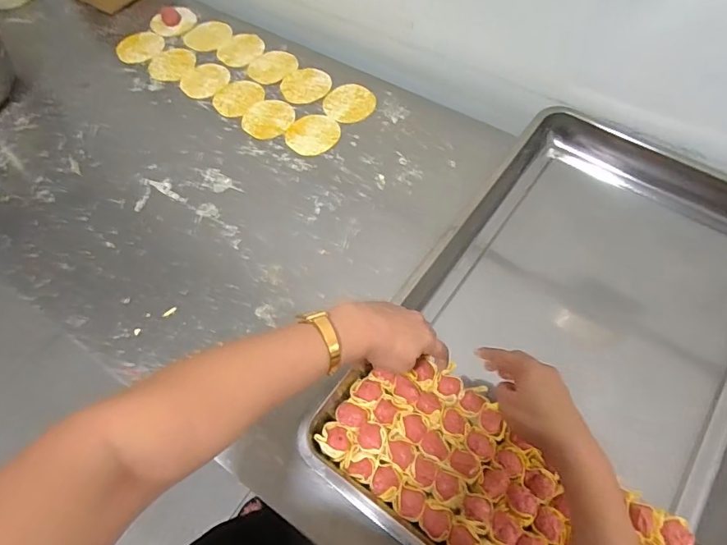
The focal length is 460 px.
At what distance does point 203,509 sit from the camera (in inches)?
46.82

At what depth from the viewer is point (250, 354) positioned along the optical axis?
0.322 meters

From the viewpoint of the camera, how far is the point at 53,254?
0.620 m

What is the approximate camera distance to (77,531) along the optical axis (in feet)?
0.701

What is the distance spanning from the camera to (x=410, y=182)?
0.667 metres

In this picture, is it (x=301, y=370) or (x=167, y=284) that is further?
(x=167, y=284)

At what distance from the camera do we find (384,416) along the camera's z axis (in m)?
0.480

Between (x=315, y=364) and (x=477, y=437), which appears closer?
(x=315, y=364)

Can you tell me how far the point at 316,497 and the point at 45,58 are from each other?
0.828m

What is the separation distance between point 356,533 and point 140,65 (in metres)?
0.797

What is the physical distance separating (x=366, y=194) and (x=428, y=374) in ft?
0.922

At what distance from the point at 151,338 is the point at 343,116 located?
436 millimetres

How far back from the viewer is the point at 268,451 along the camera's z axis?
49.9 centimetres

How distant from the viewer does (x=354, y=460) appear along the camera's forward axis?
0.464 meters

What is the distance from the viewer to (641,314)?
35.24 inches

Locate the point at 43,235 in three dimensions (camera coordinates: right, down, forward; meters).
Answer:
(-0.440, -0.051, 0.637)

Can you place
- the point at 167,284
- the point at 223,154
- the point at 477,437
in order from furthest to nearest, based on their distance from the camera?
1. the point at 223,154
2. the point at 167,284
3. the point at 477,437

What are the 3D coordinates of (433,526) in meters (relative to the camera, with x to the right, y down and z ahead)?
(0.065, 0.237, 0.434)

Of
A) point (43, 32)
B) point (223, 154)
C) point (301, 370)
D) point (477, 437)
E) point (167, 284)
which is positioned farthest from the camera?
point (43, 32)

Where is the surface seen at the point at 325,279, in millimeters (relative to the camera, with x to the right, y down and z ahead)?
(-48, 9, 594)

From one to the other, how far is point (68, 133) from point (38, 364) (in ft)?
3.454

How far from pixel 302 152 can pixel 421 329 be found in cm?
38.0

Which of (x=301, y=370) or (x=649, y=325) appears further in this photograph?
(x=649, y=325)
